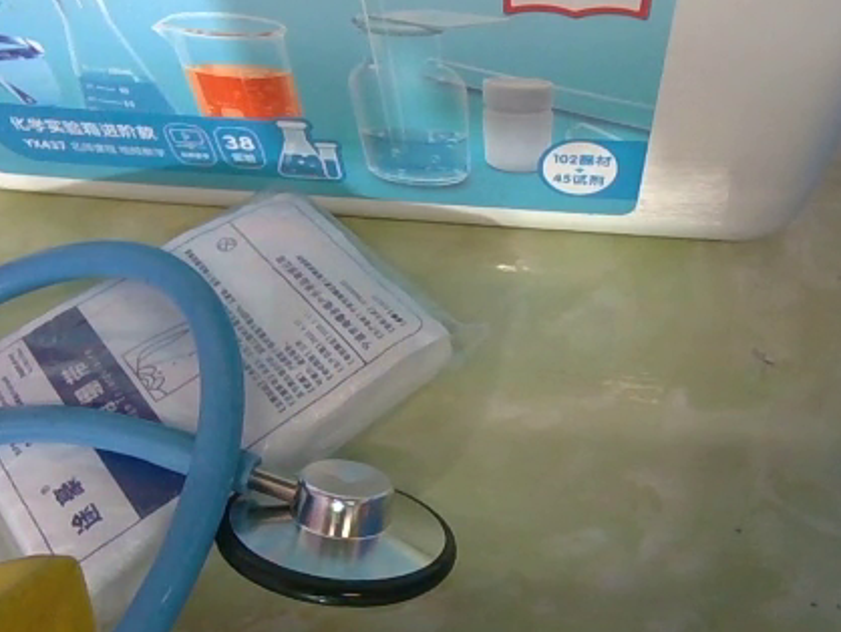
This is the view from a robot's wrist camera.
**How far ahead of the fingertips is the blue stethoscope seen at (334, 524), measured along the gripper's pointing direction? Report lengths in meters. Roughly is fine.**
0.04 m.

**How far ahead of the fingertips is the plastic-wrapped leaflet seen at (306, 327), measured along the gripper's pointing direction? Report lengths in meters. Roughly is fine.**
0.08 m.

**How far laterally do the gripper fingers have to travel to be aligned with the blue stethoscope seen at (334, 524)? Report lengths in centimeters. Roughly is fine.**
3 cm left.

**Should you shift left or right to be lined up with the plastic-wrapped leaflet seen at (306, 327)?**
Left.

